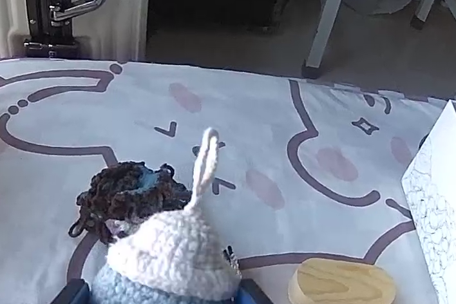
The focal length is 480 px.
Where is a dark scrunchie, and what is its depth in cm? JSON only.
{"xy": [132, 192], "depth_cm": 36.4}
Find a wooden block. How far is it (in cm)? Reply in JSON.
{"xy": [344, 285], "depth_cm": 36.4}
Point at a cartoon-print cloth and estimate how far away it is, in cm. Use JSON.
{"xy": [60, 121], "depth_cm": 49.4}
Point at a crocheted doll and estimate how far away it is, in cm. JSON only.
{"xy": [163, 288], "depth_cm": 13.1}
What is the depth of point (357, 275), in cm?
37.1
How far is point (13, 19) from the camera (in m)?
0.547
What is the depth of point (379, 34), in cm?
103.2
